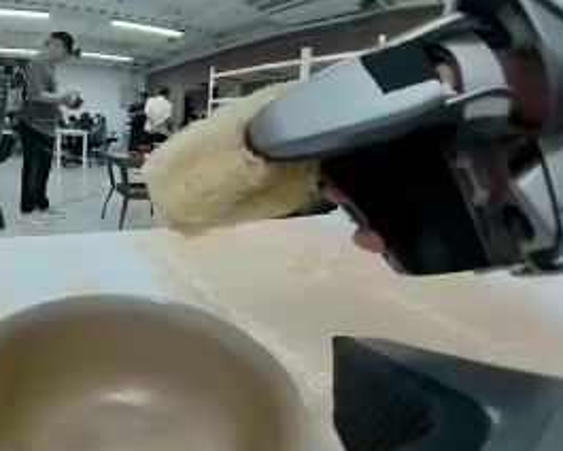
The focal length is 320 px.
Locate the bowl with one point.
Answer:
[117, 435]

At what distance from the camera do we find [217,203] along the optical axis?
0.463 ft

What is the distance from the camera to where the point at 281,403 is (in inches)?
4.40

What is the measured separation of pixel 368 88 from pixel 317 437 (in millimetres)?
155

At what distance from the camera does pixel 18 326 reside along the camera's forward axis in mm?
96

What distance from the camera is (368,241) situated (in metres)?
0.170

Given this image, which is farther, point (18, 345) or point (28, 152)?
point (28, 152)

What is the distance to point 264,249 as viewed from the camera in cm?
39.1

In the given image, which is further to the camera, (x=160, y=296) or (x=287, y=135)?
(x=160, y=296)

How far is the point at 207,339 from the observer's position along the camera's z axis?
13.0 centimetres

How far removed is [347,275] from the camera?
0.364 metres

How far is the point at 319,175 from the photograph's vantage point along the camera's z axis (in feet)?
0.564

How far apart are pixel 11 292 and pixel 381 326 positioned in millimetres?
292

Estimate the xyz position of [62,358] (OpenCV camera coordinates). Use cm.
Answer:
(-8.7, 6.1, 11.0)

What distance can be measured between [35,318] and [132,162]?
243.9 centimetres

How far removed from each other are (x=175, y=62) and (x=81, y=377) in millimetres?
5647

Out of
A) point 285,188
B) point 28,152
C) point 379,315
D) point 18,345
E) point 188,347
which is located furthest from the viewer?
point 28,152

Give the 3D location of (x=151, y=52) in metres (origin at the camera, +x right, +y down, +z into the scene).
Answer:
(-1.929, -2.872, 4.509)
